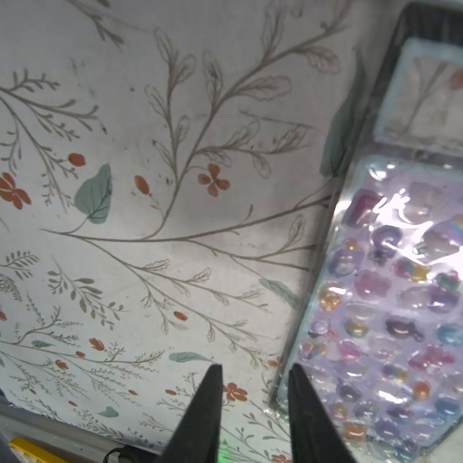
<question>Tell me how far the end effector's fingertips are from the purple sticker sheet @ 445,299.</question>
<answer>0.080 m away.</answer>
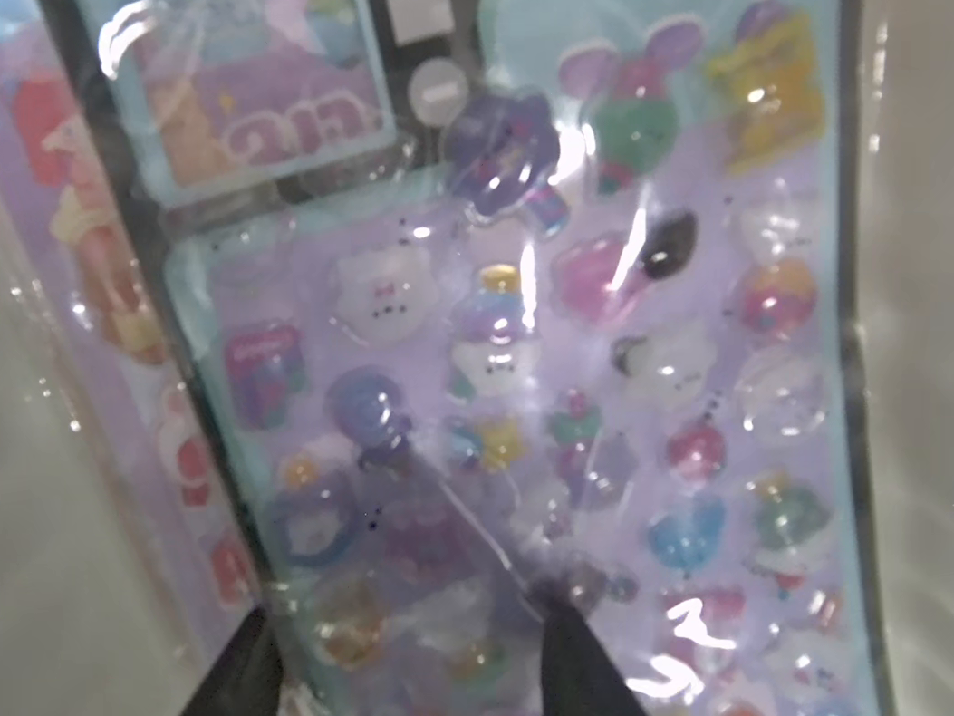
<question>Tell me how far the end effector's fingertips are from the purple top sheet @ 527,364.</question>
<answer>0.046 m away.</answer>
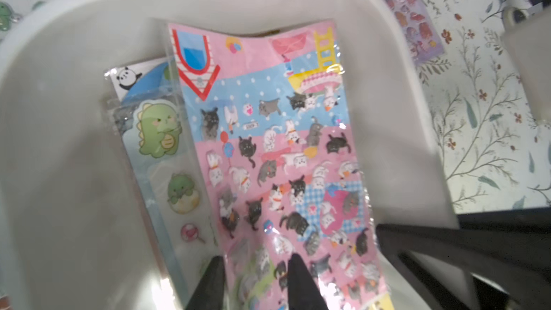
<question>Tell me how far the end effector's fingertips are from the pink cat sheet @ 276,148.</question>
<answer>0.047 m away.</answer>
